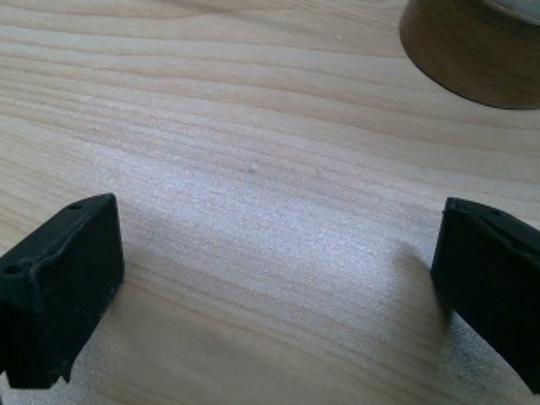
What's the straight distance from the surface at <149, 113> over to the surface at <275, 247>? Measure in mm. 63 mm
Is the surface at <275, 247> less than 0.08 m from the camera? nope
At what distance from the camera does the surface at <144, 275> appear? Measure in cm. 9.9 cm
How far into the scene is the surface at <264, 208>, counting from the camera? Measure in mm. 110 mm
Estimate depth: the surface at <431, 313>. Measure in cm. 10.0 cm
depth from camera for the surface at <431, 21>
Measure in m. 0.125 m
